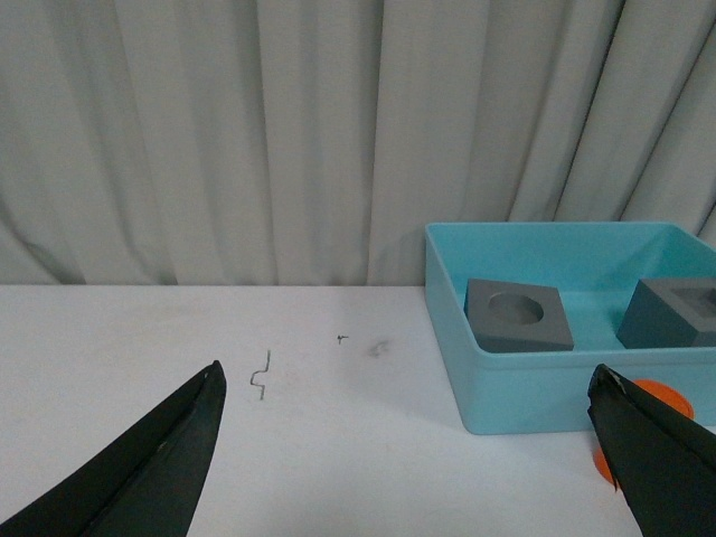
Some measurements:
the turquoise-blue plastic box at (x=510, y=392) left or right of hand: right
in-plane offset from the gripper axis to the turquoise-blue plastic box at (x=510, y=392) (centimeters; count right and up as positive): (12, -19)
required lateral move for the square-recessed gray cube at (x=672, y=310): right
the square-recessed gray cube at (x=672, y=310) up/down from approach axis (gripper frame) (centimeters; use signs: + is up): -17
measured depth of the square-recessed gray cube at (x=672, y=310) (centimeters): 43
